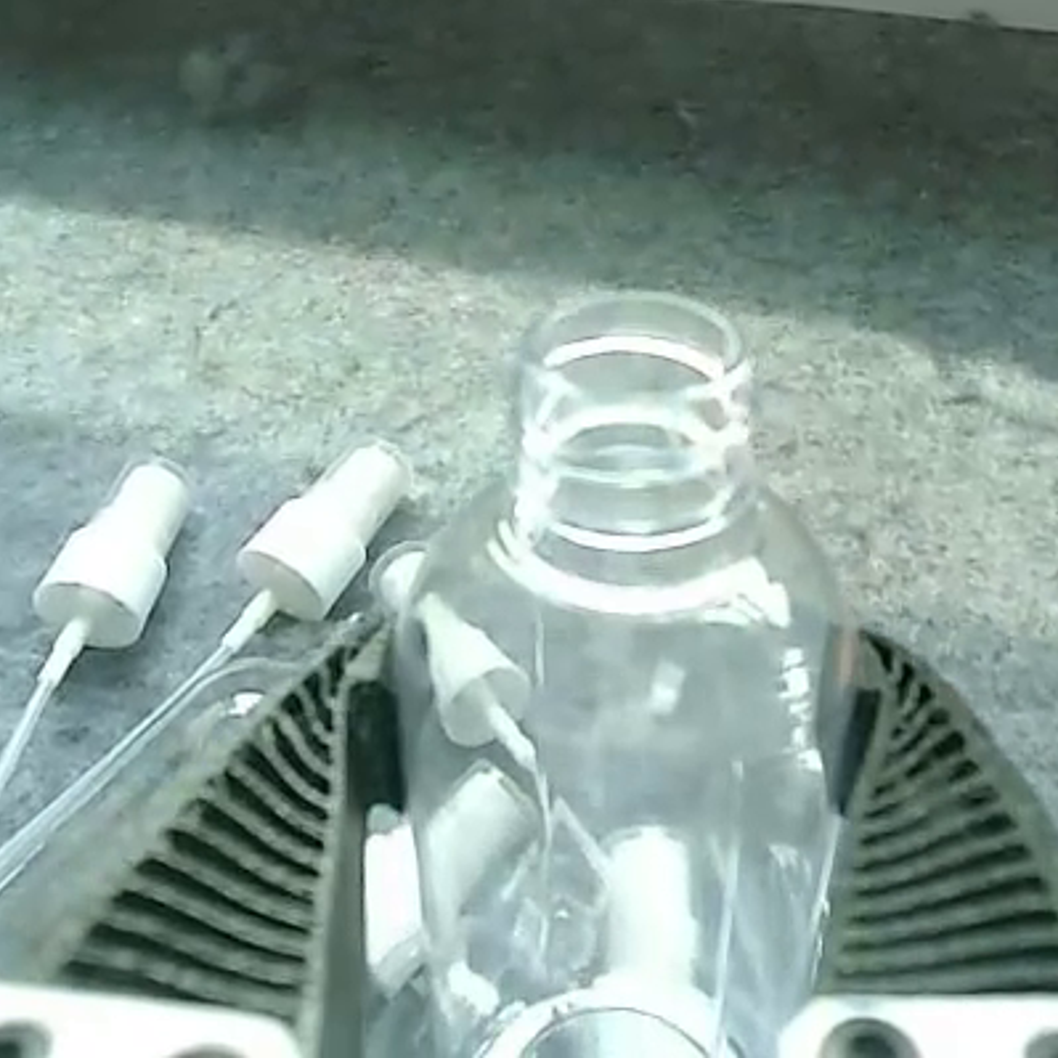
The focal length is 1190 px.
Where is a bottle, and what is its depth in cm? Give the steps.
Location: (621, 627)
Endpoints: (396, 676), (820, 676)
Span in the image = 820 - 396 = 424 px
Real span: about 4.0 cm
Distance from the camera = focal length * real span / span in the image = 1190 * 4.0 / 424 = 11.2 cm
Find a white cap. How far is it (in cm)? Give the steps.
Location: (104, 579)
Endpoints: (81, 531), (165, 570)
Span in the image = sqrt((165 - 81)^2 + (570 - 531)^2) = 93 px
Real span: about 2.0 cm
Distance from the camera = focal length * real span / span in the image = 1190 * 2.0 / 93 = 25.6 cm
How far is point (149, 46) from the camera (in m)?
0.429
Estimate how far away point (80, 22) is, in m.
0.441
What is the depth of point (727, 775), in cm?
11.1
